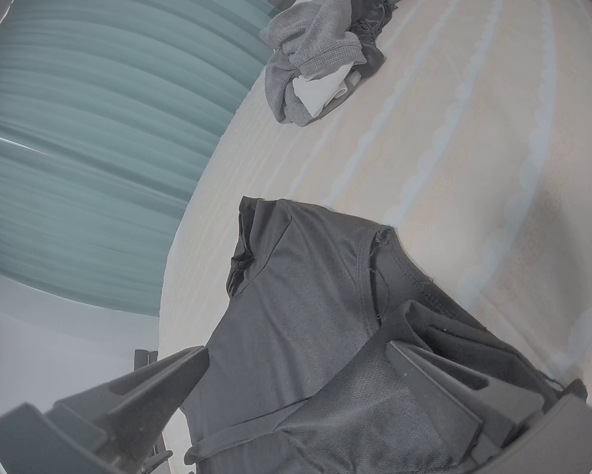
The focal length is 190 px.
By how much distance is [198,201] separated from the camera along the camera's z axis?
0.880 meters

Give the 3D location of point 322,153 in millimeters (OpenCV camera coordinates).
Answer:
(34, -109, 246)

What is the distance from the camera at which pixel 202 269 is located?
483 mm

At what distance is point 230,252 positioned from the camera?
1.215 ft

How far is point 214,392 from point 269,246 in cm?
27.0

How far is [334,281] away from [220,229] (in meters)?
0.368

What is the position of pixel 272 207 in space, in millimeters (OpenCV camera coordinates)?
(-33, -42, 276)

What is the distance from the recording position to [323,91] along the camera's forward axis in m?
0.235

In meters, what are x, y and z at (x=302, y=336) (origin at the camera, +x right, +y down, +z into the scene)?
(0.007, 0.095, 0.173)

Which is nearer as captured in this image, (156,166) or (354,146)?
(354,146)

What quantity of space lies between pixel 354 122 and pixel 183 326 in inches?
25.67

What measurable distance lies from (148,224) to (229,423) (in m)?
1.708

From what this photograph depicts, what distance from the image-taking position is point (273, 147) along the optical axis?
0.371m

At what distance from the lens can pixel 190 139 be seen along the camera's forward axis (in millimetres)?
1203

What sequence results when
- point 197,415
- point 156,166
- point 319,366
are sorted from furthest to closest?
point 156,166
point 197,415
point 319,366

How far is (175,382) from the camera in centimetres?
5.7

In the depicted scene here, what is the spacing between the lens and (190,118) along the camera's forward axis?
112.4 centimetres

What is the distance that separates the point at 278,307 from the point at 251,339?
0.067 m

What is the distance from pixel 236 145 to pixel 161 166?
0.991m

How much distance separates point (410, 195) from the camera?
0.144 meters

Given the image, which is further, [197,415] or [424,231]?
[197,415]

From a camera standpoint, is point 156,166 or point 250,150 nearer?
point 250,150

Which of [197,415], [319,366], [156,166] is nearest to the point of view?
[319,366]
